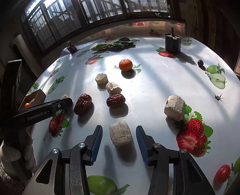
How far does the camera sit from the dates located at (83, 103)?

0.16 m

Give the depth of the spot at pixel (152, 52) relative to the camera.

0.25 m

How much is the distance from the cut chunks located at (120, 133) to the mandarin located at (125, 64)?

0.16 m

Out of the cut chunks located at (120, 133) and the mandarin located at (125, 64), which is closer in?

the cut chunks

